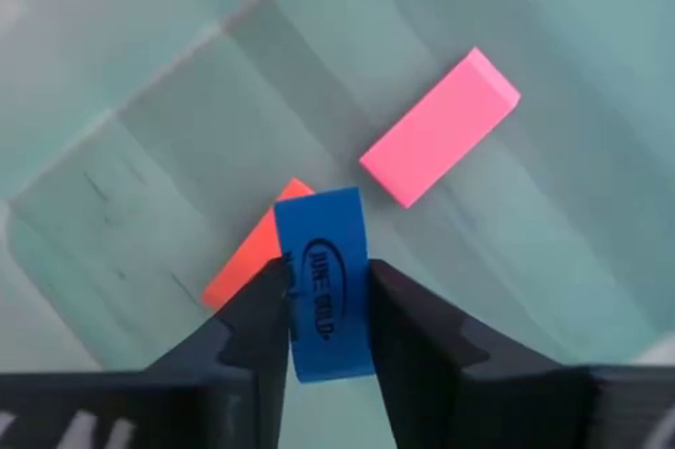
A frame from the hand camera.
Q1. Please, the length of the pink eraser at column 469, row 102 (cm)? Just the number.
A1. 4.9

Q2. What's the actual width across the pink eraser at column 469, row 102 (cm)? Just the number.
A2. 2.1

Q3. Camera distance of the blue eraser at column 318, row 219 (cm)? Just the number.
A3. 10.1

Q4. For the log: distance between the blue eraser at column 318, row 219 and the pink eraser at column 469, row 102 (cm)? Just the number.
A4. 6.7

